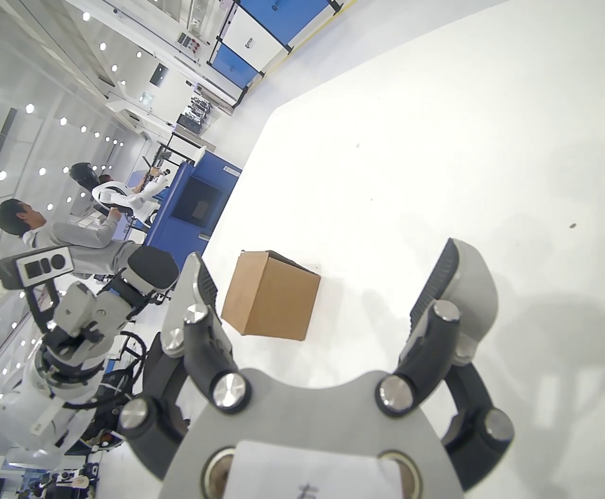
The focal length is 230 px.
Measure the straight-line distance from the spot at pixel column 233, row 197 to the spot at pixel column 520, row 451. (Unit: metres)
0.740 m.
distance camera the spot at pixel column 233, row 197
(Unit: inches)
27.8 in.
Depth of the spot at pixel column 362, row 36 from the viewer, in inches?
82.2 in.
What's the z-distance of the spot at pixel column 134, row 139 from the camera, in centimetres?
491.6 cm.
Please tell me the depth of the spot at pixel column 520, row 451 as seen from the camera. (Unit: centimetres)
11.6 cm.
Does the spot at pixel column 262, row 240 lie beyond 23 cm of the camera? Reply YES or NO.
YES.
